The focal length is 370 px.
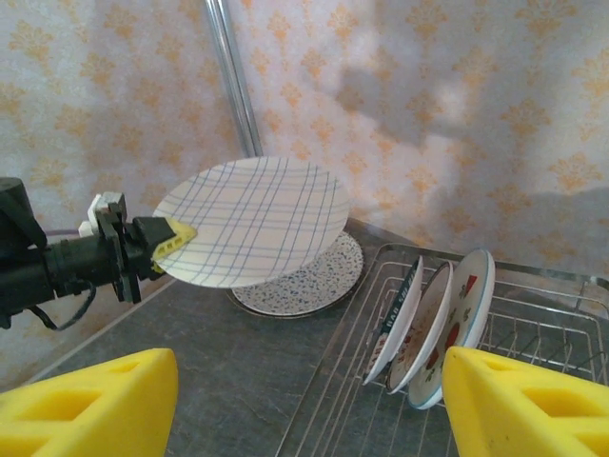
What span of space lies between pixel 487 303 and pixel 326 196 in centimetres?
22.5

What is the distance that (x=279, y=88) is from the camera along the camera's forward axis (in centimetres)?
75.4

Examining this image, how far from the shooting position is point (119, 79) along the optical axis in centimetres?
64.5

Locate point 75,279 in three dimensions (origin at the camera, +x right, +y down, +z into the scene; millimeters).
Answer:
(-231, 54, 367)

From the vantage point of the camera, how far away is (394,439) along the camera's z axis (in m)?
0.46

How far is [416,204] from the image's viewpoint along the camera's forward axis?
2.213ft

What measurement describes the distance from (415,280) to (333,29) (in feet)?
1.41

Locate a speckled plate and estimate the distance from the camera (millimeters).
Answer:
(304, 286), 663 millimeters

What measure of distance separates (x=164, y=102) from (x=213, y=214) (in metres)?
0.36

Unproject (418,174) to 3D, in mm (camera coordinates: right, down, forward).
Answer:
(189, -87, 641)

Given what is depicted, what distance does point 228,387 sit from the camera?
550mm

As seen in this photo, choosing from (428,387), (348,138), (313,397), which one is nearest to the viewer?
(428,387)

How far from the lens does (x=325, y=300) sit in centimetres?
62.4

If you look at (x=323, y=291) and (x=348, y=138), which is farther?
(x=348, y=138)

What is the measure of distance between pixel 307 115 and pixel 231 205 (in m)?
0.33

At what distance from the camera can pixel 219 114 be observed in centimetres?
81.5

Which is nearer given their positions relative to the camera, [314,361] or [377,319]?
[314,361]

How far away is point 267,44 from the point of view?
711mm
